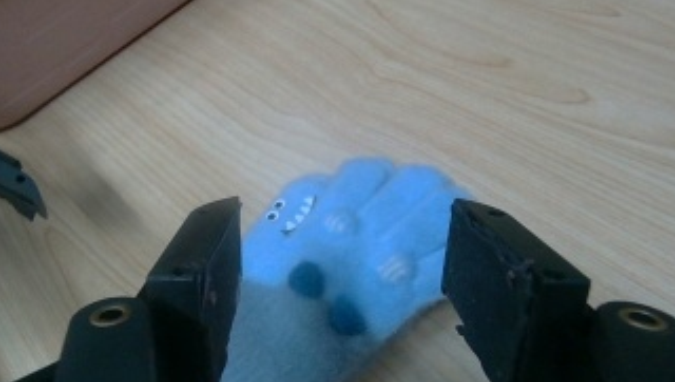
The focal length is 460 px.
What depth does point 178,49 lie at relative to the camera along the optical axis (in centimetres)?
28.7

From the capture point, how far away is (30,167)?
24.4 centimetres

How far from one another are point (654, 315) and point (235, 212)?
3.01 inches

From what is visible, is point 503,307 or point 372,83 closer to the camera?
point 503,307

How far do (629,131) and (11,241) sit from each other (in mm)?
300

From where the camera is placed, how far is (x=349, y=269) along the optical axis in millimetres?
178

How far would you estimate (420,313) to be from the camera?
7.03 inches

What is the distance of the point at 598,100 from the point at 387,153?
102mm

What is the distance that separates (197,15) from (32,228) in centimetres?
17.1

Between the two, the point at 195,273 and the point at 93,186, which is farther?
the point at 93,186

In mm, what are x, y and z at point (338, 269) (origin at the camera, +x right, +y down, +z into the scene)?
(0, 31, 178)

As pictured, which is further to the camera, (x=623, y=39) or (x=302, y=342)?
(x=623, y=39)

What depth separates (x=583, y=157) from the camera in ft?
0.696

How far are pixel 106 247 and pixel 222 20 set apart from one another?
16.8 centimetres

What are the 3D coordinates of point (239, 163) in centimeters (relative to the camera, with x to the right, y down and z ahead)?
(-5.0, -1.4, 23.0)

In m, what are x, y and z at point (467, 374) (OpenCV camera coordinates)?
(0.046, 0.066, 0.165)

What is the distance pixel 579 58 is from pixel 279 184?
165 mm

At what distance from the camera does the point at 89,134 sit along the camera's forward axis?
0.833 feet

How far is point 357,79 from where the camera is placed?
25.5cm

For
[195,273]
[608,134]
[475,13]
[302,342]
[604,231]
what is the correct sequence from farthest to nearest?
[475,13], [608,134], [604,231], [302,342], [195,273]

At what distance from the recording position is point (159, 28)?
0.302m

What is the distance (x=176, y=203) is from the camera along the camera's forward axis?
22.0cm

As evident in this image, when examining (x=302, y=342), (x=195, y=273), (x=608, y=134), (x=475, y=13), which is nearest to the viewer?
(x=195, y=273)
